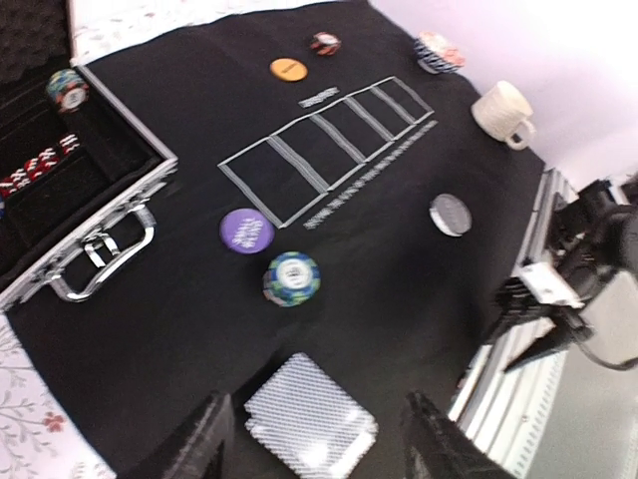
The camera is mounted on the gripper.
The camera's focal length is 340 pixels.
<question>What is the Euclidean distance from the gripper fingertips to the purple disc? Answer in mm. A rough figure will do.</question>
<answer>237 mm</answer>
